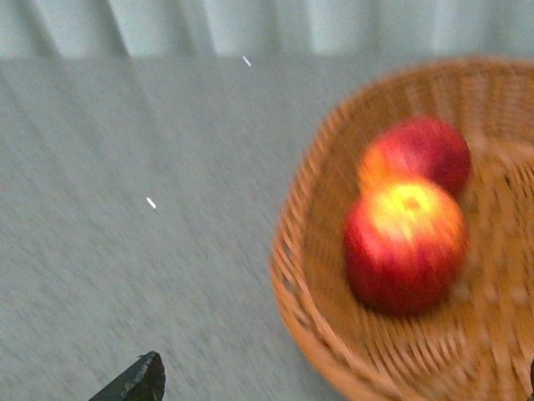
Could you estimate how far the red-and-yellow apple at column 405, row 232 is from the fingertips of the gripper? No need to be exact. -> That's about 5 in.
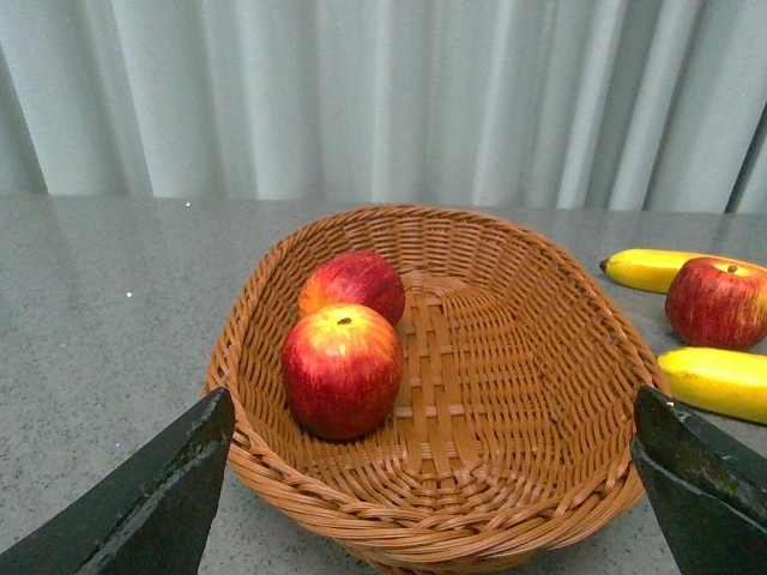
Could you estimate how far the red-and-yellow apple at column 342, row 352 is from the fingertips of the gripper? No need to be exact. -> That's about 6 in.
